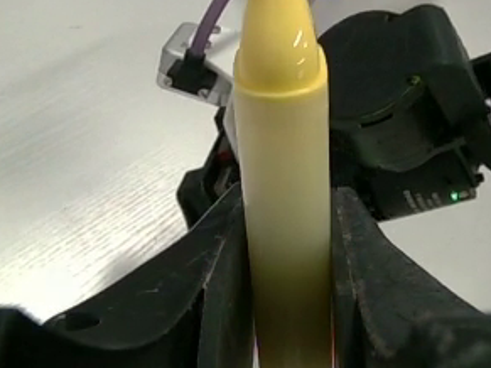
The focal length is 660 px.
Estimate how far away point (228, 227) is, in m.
0.113
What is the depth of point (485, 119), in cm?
30.6
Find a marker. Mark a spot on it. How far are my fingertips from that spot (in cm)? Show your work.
Where the fingertips would meet: pixel (294, 198), depth: about 14.9 cm
Marker: pixel (284, 151), depth: about 10.3 cm
Forward = object depth - fingertip depth = 10.3 - 14.9 = -4.6 cm
Right of the fingertips: about 0.0 cm
Down from the fingertips: about -1.2 cm
Straight-line distance = sqrt(forward^2 + right^2 + down^2) = sqrt((-4.6)^2 + 0.0^2 + (-1.2)^2) = 4.8 cm
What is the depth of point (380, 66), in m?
0.283
